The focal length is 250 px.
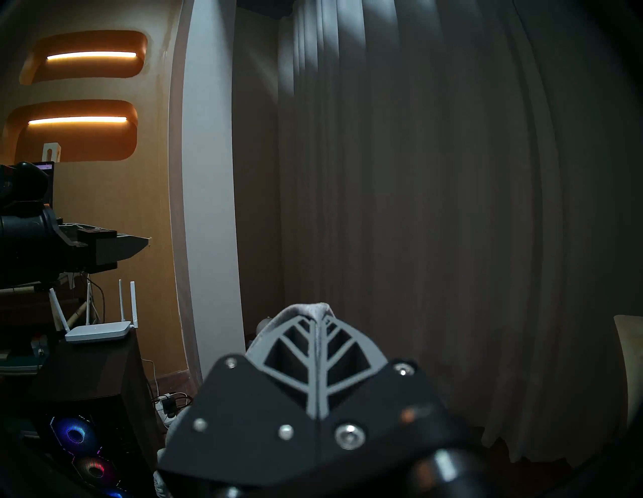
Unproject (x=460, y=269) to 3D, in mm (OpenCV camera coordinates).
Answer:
(560, 85, 921)

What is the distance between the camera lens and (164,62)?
1.309m

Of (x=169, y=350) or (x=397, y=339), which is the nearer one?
(x=397, y=339)

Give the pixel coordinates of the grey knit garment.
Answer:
(306, 309)

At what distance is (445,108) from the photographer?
0.941m

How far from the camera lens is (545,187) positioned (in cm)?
65.3

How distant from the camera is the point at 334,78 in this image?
1.438m

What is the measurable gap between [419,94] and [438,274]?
791mm

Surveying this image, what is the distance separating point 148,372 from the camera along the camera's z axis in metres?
1.365

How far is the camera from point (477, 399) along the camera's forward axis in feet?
2.905

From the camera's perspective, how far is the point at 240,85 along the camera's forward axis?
6.195 feet

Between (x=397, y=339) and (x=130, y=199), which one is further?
(x=130, y=199)

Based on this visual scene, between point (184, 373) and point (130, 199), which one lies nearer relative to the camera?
point (130, 199)

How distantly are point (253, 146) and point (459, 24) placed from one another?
162.1 centimetres

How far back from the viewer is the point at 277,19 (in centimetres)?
203.3

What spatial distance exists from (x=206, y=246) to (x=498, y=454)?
142.4 cm

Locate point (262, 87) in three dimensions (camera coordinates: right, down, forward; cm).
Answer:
(-48.5, -140.0, 199.3)

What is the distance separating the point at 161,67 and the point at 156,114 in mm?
339
